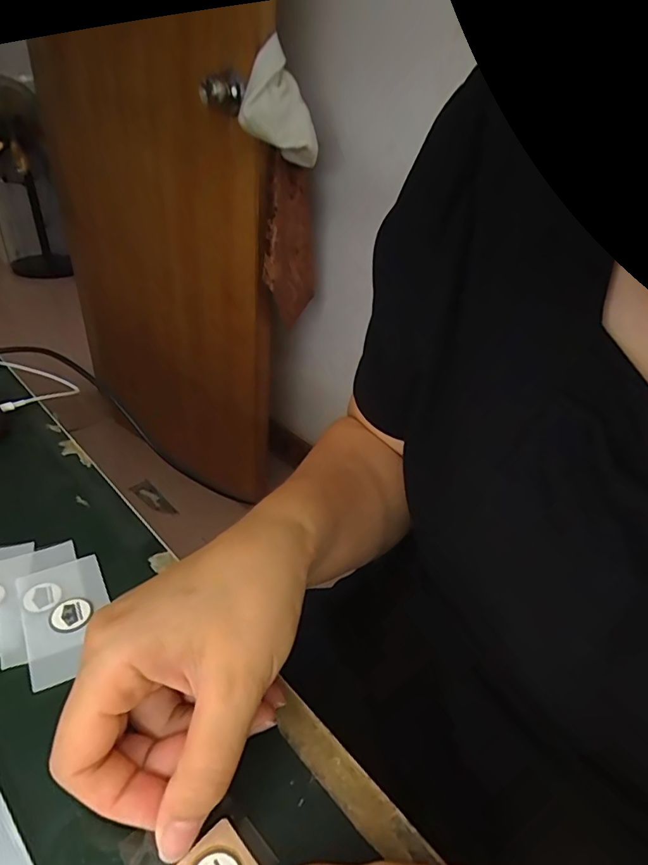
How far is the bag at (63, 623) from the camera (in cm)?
25.3
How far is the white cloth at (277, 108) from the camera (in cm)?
86.8
